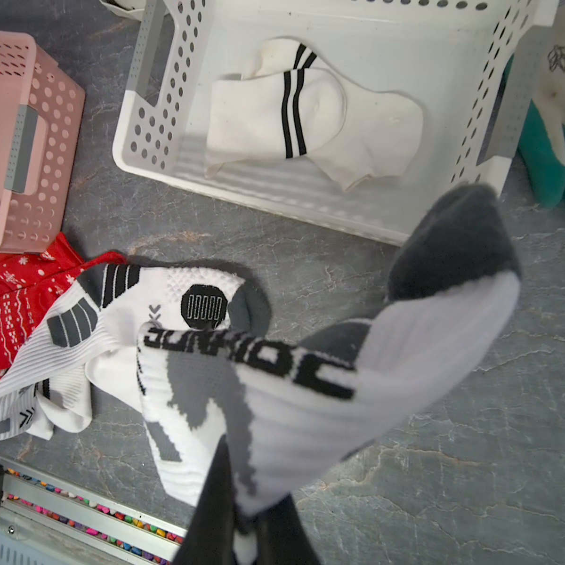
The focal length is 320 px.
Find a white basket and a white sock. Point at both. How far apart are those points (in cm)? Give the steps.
White basket: at (431, 50), depth ≈ 28.3 cm
White sock: at (277, 116), depth ≈ 31.0 cm
Gap across the image ≈ 14.2 cm
Depth gap = 31.0 − 28.3 = 2.7 cm
Straight-line distance = √(gap across the image² + depth gap²) = √(14.2² + 2.7²) = 14.5 cm
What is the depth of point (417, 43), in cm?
28.7
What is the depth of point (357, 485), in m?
0.299
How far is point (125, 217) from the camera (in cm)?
37.0
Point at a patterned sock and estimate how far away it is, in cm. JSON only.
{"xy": [120, 297], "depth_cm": 34.8}
